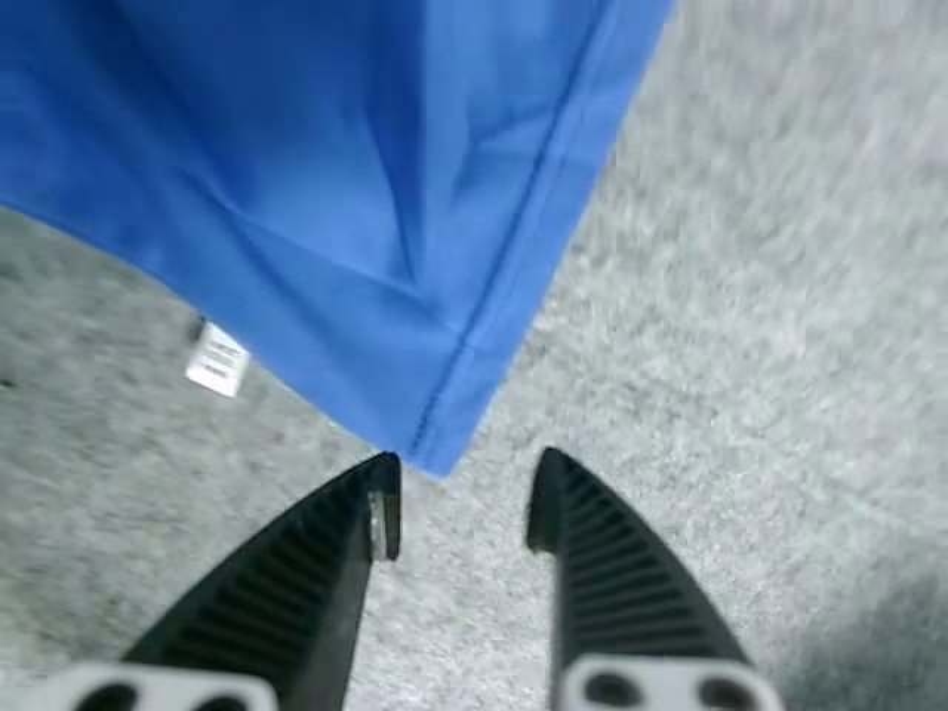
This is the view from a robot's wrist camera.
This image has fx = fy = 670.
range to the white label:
8in.
